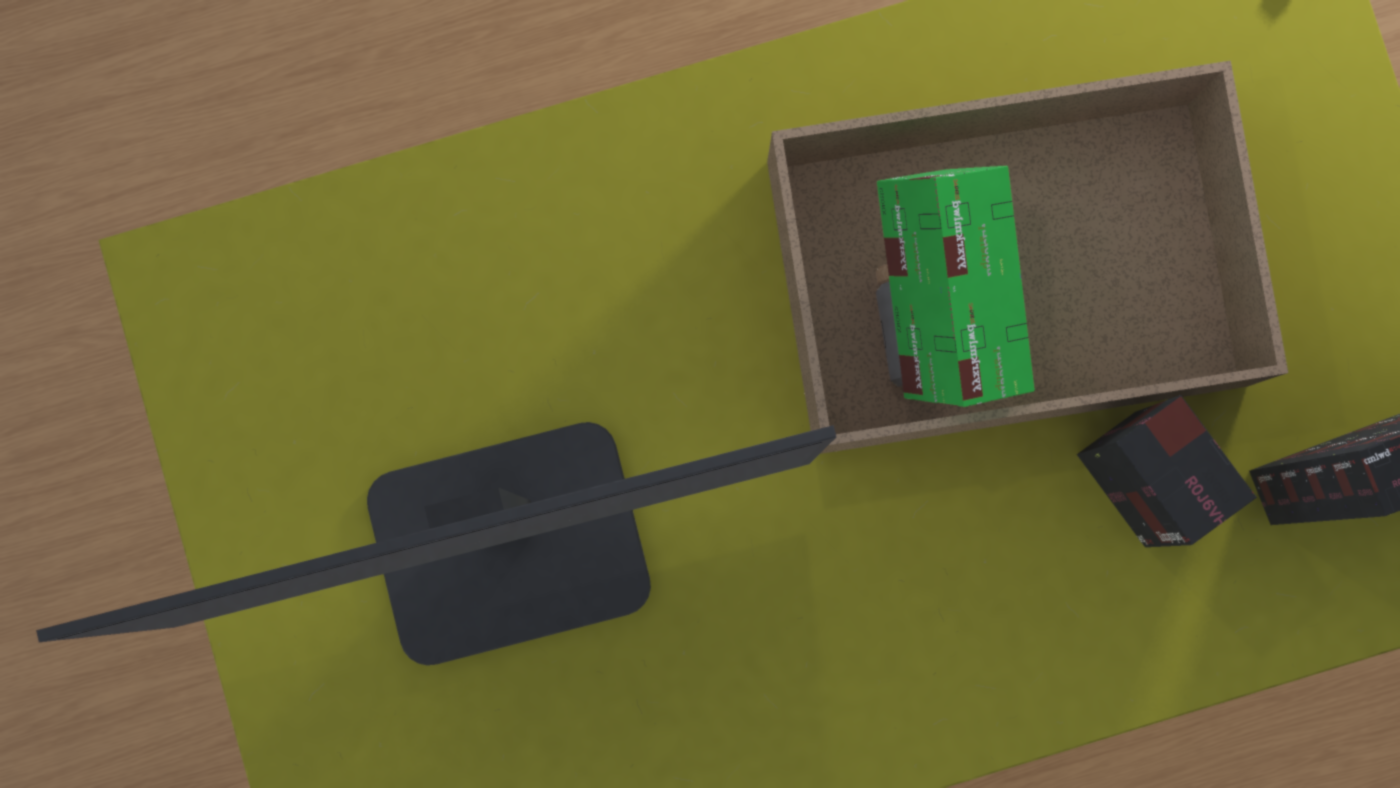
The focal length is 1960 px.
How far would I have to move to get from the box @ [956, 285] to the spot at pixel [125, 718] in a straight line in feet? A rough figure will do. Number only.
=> 4
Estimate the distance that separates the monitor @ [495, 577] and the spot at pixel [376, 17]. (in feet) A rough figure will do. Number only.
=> 3
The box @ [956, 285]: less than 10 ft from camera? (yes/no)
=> yes
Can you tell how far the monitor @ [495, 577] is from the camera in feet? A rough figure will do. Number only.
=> 6
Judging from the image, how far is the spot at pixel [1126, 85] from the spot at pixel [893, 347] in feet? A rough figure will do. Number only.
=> 1
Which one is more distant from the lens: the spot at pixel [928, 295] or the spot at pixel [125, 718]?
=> spot at pixel [125, 718]
